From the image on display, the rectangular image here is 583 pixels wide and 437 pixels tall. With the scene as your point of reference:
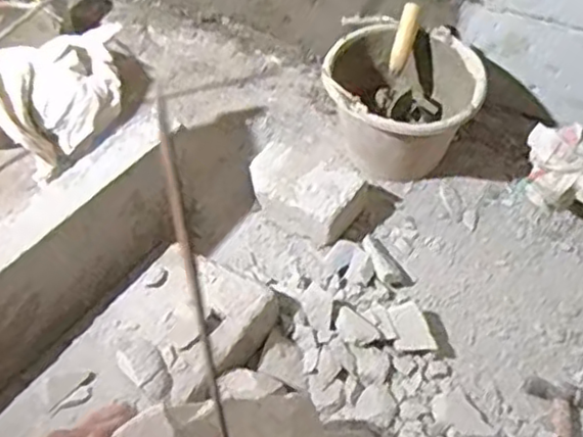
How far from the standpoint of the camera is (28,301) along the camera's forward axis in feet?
3.12

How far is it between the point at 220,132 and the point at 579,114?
27.51 inches

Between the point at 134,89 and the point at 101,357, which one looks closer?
the point at 101,357

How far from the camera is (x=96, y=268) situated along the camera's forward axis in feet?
3.48

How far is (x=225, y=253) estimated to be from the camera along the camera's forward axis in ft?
3.80

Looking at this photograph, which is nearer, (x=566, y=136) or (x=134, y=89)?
(x=566, y=136)

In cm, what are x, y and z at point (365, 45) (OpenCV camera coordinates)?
(13.7, -32.0, 124.7)

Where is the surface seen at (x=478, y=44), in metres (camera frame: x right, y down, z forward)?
(0.357, -0.333, 1.287)

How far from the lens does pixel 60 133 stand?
1053mm

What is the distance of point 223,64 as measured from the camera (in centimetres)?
149.5

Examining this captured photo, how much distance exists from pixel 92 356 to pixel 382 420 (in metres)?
0.41

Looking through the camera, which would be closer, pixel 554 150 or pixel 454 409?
pixel 454 409

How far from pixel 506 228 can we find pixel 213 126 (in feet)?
1.98

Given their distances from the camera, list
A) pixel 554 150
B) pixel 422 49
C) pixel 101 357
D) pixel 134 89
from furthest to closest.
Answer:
pixel 134 89, pixel 422 49, pixel 554 150, pixel 101 357

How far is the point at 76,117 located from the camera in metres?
1.05

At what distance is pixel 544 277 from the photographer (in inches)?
44.68

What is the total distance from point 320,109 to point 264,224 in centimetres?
32.5

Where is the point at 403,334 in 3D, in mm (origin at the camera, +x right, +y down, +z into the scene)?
(173, 179, 1033)

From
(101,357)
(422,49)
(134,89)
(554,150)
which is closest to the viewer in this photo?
(101,357)

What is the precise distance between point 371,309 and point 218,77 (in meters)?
0.69

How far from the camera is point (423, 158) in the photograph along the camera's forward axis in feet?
4.10

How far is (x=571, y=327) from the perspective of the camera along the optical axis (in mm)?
1067

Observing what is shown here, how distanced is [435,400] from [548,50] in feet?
2.27
